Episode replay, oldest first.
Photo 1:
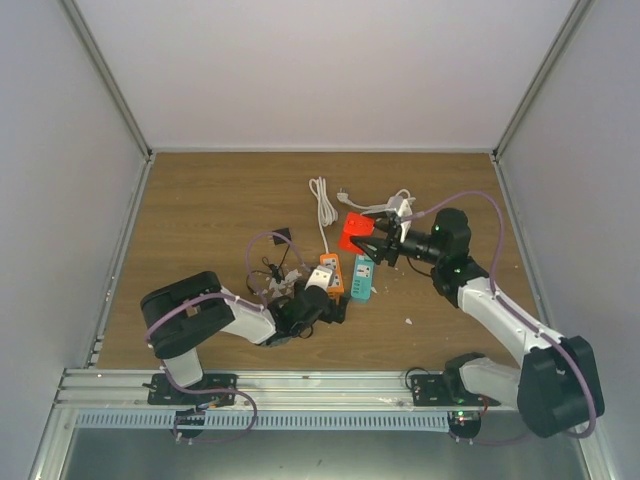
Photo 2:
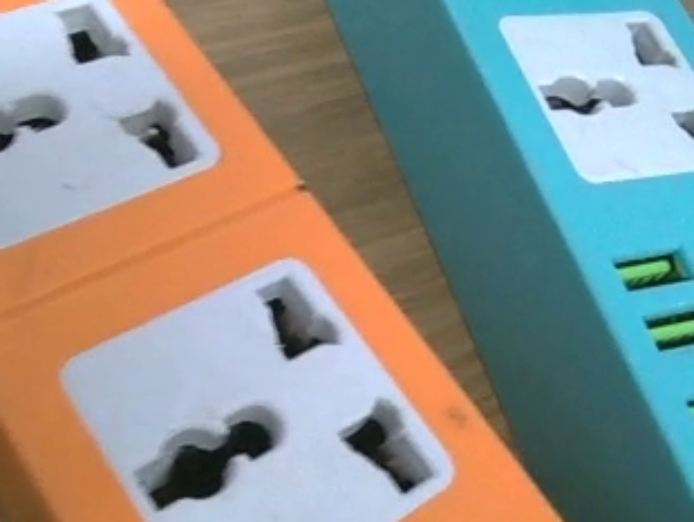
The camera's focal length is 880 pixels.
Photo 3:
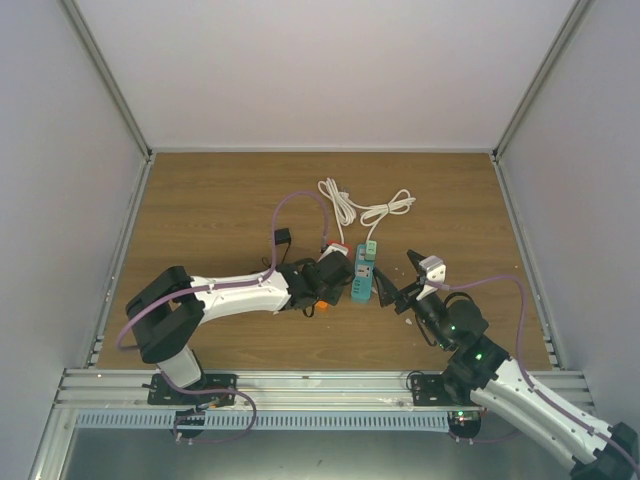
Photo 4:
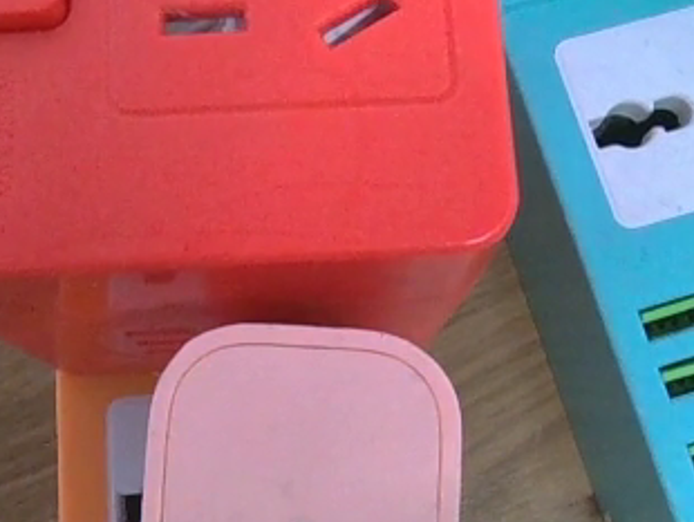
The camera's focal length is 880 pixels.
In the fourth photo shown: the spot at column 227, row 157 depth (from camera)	3 in.
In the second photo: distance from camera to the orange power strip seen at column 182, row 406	4 in.
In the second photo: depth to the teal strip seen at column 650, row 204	5 in.
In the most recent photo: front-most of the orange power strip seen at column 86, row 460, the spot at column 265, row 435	The spot at column 265, row 435.
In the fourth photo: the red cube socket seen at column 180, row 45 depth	3 in.
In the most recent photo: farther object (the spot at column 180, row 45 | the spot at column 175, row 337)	The spot at column 175, row 337.
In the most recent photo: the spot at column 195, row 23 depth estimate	3 in.
